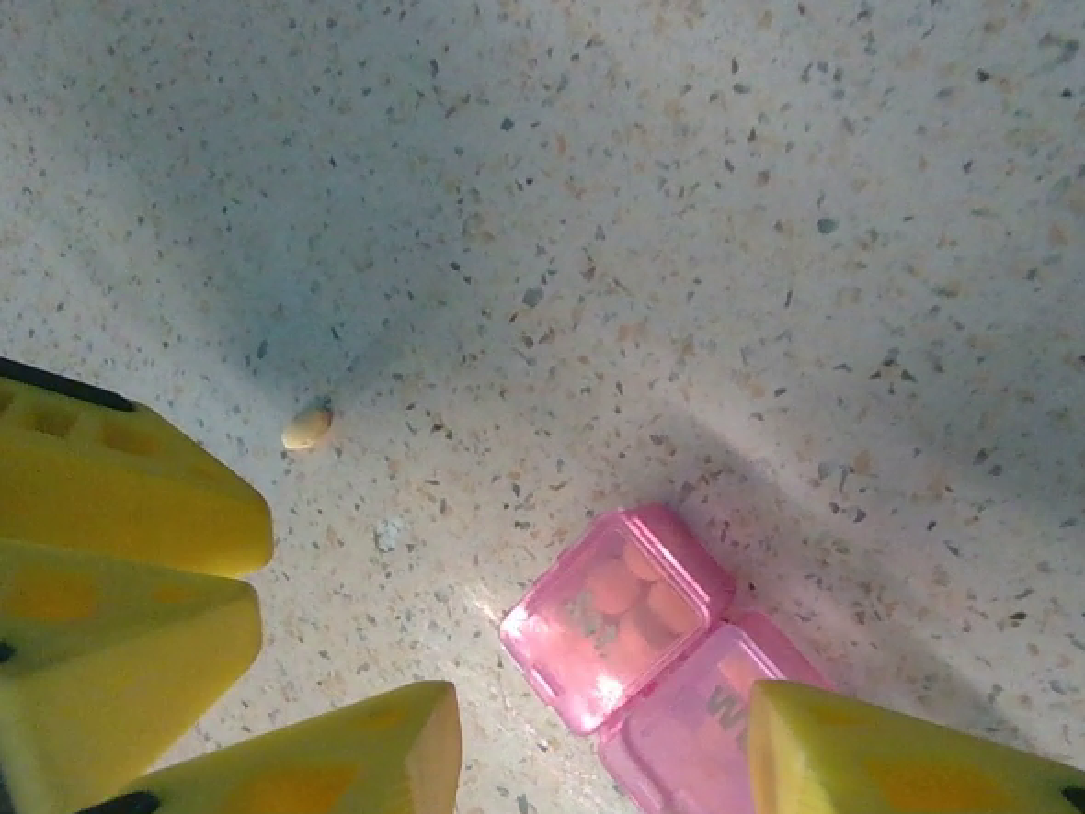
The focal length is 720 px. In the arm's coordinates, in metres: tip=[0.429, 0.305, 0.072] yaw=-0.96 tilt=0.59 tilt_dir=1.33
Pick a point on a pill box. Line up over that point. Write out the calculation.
Pill box: pixel (635, 596)
Going straight down, the gripper lands at: (684, 640)
Gap right in the image ~ -0.010 m
Gap up in the image ~ 0.007 m
Image right, in the arm's axes = (cos(yaw), sin(yaw)) = (cos(-0.96), sin(-0.96)) = (0.574, -0.819)
Image up, in the arm's axes = (-sin(yaw), cos(yaw)) = (0.819, 0.574)
Move = gap right * image right + gap up * image up = -0.010 * (0.574, -0.819) + 0.007 * (0.819, 0.574) = (0.000, 0.012) m
New position = tip + move = (0.429, 0.305) + (0.000, 0.012) = (0.429, 0.317) m
Length of the move = sqrt(0.000**2 + 0.012**2) = 0.012 m
Lined up to begin with (within 0.02 m)? 0.012 < 0.02, so yes
